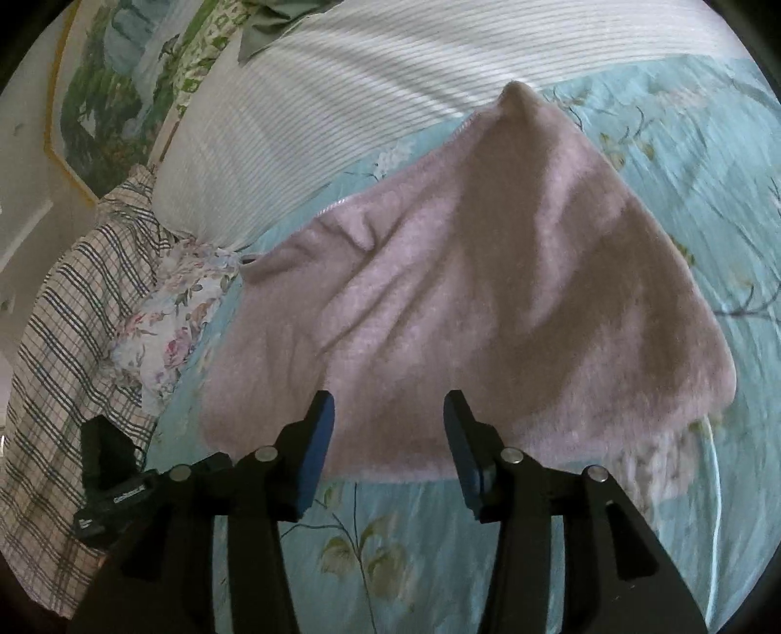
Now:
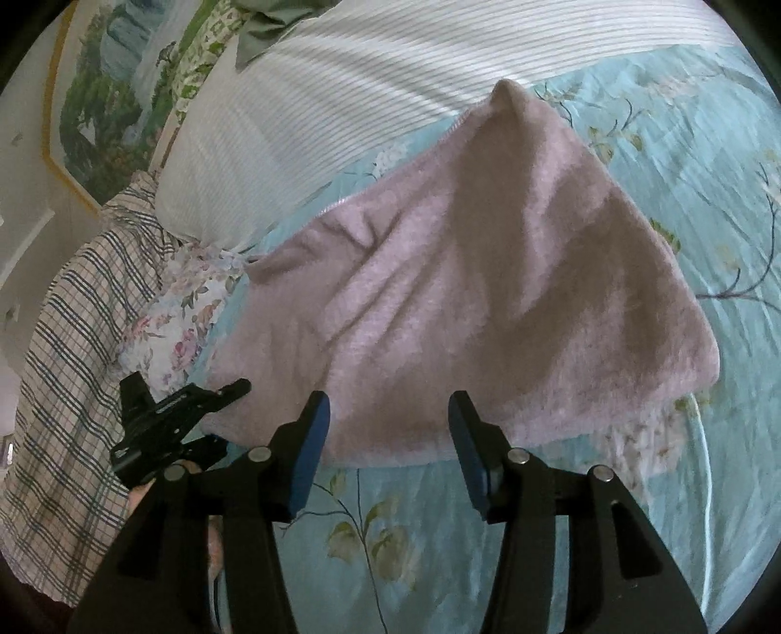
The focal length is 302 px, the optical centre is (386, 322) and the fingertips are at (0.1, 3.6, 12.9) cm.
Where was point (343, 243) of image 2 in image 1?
[342, 245]
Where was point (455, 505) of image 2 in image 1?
[456, 528]
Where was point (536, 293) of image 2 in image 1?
[547, 306]
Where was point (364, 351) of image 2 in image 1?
[363, 360]
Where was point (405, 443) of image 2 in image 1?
[406, 460]
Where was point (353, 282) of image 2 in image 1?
[352, 286]
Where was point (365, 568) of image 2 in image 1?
[360, 585]
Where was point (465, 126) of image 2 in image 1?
[473, 128]
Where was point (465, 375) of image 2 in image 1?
[472, 391]
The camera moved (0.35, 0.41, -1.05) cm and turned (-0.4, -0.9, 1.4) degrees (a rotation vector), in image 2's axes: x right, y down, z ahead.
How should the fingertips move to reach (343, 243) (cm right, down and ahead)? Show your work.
Match in image 1: (342, 245)
Lens distortion: small
With the camera's turn undone = (342, 245) rotated by (0.4, 0.9, -1.4) degrees = (345, 244)
Shift in x = 345 - 343 = 2 px, too small to triangulate
Depth by eye ≈ 30.2 cm
Right of the camera ≈ -4.5 cm
Down from the camera ≈ -8.2 cm
Offset = (right, down, depth) - fingertips = (-4.5, -8.2, 30.2) - (0.1, 3.6, 12.9) = (-4.6, -11.8, 17.3) cm
Is that point where the fingertips would close? no
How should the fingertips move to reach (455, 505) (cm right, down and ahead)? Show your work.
Match in image 1: (456, 528)
Lens distortion: too large to triangulate
Depth by eye ≈ 12.3 cm
Right of the camera ≈ 3.3 cm
Down from the camera ≈ 8.8 cm
Offset = (right, down, depth) - fingertips = (3.3, 8.8, 12.3) - (0.1, 3.6, 12.9) = (3.2, 5.2, -0.6) cm
Is that point where the fingertips would close? no
